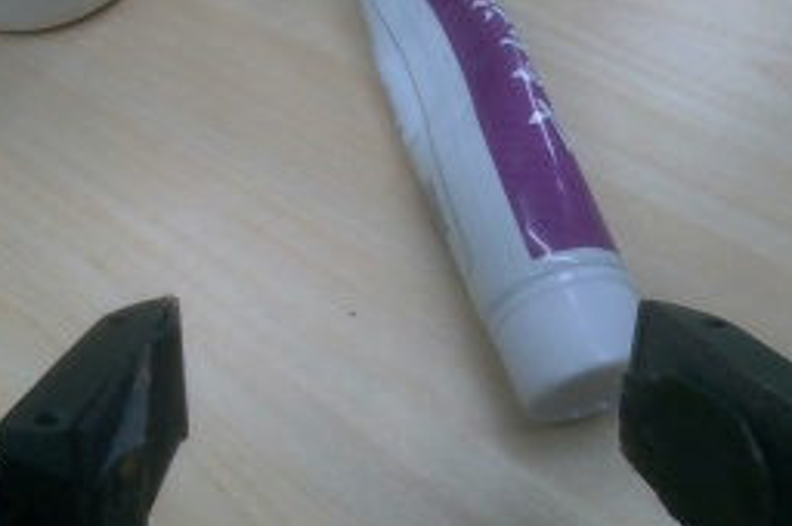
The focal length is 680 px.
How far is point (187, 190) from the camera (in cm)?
17.9
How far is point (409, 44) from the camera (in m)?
0.172
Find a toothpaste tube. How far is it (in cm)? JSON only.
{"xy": [493, 140], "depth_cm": 13.9}
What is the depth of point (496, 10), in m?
0.161
